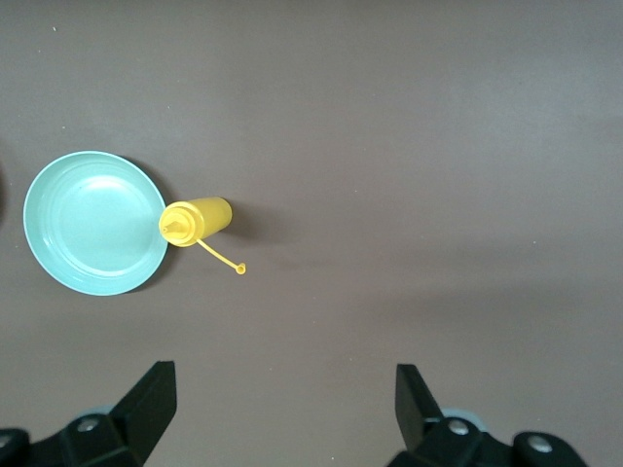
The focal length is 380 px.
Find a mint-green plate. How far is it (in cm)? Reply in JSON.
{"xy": [93, 208], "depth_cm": 52.7}
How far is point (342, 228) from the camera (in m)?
0.531
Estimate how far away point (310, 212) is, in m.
0.528
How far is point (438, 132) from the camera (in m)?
0.510
